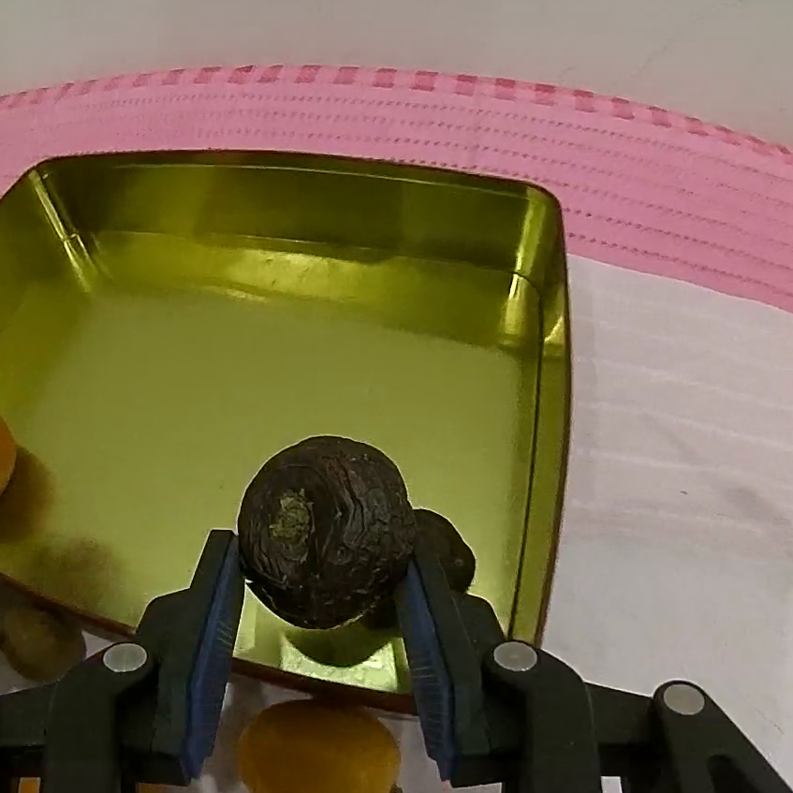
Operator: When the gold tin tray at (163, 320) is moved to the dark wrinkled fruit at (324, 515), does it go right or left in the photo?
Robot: right
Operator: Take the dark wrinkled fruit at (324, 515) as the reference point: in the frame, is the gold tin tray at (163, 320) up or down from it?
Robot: up
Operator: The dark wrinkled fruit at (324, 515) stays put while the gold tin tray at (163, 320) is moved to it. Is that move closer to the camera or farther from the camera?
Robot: closer
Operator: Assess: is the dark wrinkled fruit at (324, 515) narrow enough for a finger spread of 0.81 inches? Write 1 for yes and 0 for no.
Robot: 0
